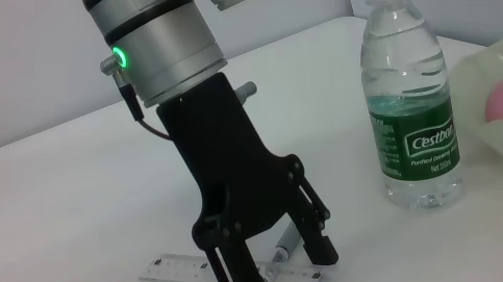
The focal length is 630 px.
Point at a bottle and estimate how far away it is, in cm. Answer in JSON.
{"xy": [405, 75], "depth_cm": 42.8}
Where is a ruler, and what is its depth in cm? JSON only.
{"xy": [185, 270], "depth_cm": 47.8}
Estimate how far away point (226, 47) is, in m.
0.957
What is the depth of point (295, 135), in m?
0.648
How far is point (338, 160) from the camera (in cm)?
57.5
